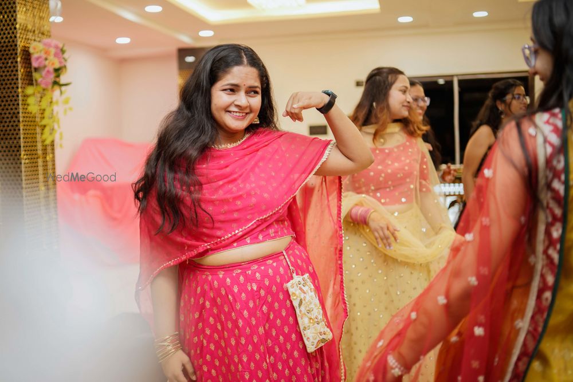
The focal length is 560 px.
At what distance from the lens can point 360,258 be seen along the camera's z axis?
2.65 metres

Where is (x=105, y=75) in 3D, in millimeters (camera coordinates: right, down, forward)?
(-2740, -1740, 8492)

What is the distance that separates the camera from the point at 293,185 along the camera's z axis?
163 centimetres

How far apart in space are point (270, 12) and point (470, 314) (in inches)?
264

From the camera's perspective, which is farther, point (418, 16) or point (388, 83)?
point (418, 16)

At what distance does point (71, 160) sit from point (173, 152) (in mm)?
6539

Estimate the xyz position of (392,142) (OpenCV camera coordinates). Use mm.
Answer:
(521, -237, 2771)

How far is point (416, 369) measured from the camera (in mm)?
1143

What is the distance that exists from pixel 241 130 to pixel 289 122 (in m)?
6.57

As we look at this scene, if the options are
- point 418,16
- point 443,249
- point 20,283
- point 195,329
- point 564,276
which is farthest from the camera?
point 418,16

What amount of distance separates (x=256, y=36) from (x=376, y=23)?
1746 millimetres

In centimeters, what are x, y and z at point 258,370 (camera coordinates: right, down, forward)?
(-8, 49, 153)

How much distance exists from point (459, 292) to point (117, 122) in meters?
8.53

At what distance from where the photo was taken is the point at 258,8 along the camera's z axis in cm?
698

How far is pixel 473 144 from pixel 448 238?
834 millimetres

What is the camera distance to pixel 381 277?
105 inches

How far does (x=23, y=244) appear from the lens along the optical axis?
11.5 feet

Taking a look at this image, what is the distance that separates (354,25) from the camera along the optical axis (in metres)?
7.46

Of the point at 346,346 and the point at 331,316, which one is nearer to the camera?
the point at 331,316

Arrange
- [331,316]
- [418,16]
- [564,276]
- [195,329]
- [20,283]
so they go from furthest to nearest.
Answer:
[418,16] → [20,283] → [331,316] → [195,329] → [564,276]

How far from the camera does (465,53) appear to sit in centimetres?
764

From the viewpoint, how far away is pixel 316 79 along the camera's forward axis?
8172 mm

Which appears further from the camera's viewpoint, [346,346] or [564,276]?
[346,346]
